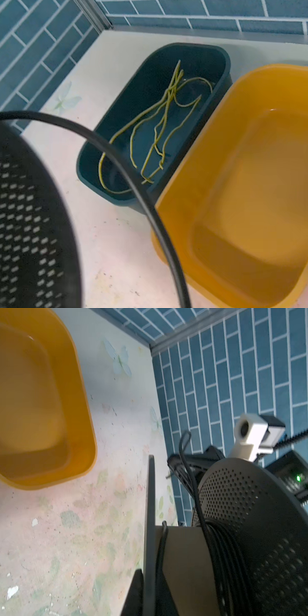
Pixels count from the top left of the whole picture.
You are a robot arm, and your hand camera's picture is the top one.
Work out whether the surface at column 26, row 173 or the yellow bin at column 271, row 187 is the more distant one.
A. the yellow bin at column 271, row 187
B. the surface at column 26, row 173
A.
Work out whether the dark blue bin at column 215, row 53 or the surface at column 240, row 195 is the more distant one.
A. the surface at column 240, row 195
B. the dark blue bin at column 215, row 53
B.
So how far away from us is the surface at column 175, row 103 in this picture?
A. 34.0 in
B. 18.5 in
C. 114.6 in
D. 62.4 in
B.
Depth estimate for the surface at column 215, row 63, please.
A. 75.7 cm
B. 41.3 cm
B.
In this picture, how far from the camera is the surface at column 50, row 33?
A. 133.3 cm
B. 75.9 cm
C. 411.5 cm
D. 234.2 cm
B.
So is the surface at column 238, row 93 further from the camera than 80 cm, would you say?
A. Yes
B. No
B.
